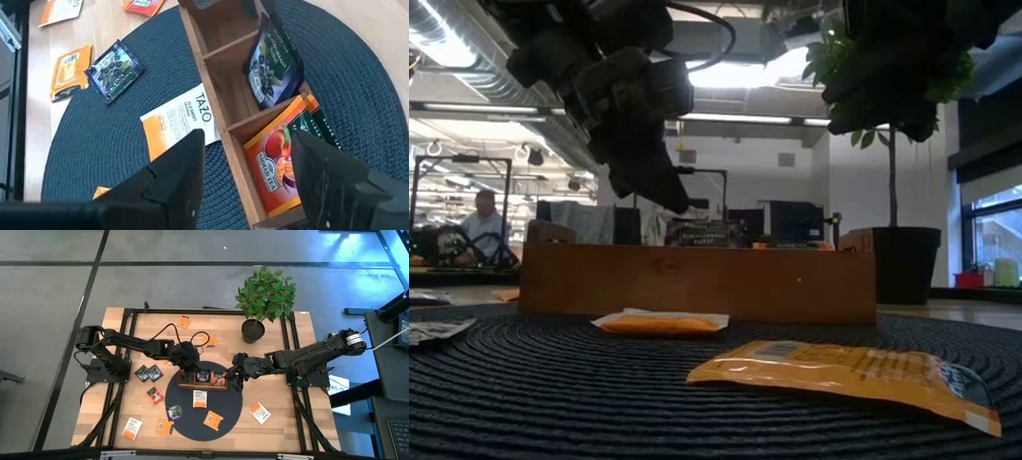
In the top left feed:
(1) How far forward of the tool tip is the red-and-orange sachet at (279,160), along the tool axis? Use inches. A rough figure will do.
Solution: Roughly 4 in.
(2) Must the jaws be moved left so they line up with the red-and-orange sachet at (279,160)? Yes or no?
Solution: no
